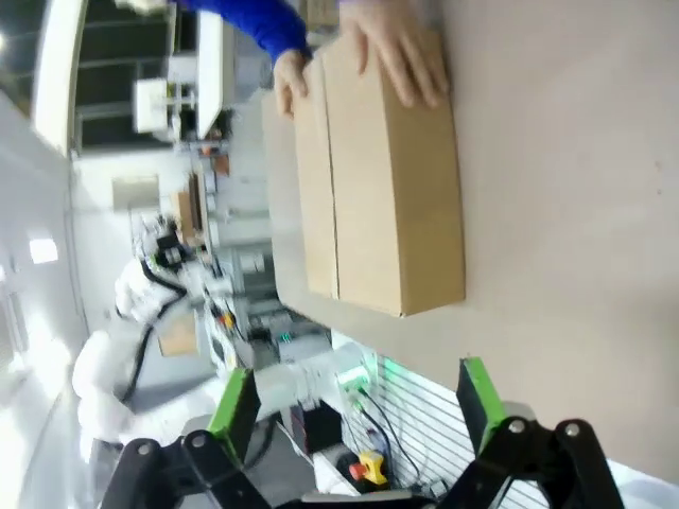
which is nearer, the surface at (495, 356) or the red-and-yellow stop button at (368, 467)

The surface at (495, 356).

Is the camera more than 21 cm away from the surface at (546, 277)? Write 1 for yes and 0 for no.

1

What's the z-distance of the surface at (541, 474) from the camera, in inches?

About 3.3 in.

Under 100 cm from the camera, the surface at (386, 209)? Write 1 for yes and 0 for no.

1

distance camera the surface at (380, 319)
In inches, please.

About 29.1 in.

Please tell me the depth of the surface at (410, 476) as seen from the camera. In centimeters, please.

About 68.9 cm.

